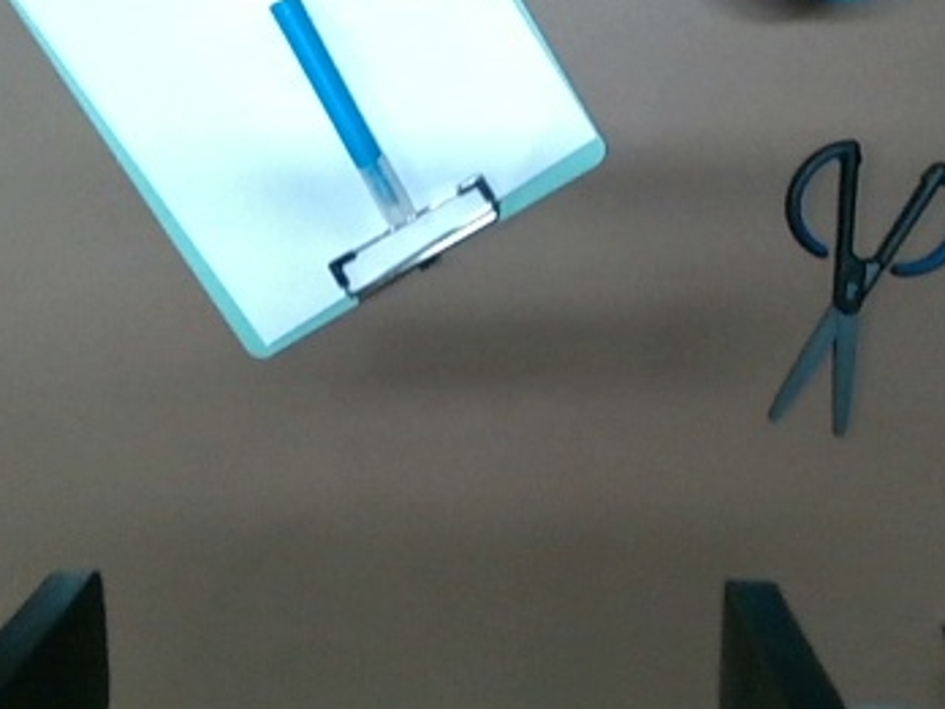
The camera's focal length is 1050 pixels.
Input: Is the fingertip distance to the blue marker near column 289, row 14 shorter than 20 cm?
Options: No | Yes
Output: No
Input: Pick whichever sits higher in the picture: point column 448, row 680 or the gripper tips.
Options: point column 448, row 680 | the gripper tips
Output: the gripper tips
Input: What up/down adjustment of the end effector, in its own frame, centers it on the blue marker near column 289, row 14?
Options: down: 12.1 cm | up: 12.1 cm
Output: up: 12.1 cm
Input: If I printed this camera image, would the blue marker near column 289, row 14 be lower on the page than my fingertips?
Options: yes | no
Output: no
